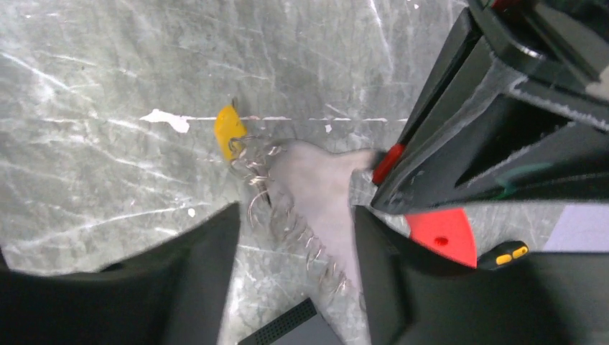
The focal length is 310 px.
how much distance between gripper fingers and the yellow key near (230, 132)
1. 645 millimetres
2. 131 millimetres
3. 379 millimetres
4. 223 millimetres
2.

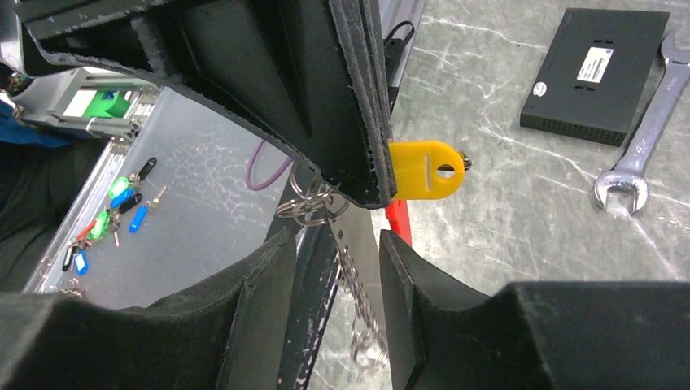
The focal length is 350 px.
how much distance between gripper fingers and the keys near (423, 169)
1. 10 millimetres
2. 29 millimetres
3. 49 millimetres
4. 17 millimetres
3.

